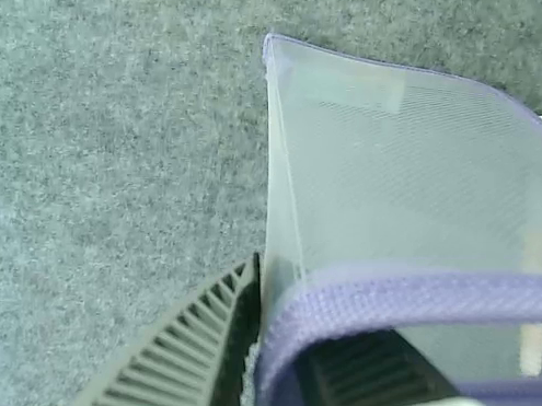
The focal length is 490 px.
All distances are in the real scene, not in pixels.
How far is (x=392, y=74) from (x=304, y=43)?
0.052 m

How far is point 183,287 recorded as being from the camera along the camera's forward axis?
27.9 centimetres

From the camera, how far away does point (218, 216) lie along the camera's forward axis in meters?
0.279

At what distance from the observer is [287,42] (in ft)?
0.906

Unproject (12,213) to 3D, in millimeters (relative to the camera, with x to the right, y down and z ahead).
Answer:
(-141, 6, 282)

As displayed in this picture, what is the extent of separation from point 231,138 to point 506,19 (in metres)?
0.171

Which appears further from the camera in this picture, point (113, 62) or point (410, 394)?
point (113, 62)

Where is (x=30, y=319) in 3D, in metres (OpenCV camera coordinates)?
(-0.131, 0.063, 0.281)

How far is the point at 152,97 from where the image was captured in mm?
280

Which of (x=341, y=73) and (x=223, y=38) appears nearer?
(x=341, y=73)

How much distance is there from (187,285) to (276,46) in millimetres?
141

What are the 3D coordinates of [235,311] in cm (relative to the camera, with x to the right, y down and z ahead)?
(-0.8, 2.4, 11.0)

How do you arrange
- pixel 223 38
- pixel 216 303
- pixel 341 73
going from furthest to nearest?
1. pixel 223 38
2. pixel 341 73
3. pixel 216 303

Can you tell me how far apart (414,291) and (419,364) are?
0.013 meters

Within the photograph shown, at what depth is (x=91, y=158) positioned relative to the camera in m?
0.281

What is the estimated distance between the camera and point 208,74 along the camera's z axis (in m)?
0.279

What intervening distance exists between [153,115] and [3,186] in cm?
9.0

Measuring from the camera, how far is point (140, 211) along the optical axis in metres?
0.280

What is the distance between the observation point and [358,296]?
0.302ft

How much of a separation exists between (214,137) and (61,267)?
11.0cm

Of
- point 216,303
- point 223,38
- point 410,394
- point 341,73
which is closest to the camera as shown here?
point 410,394

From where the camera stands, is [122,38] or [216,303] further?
[122,38]

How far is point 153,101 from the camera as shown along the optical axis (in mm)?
280
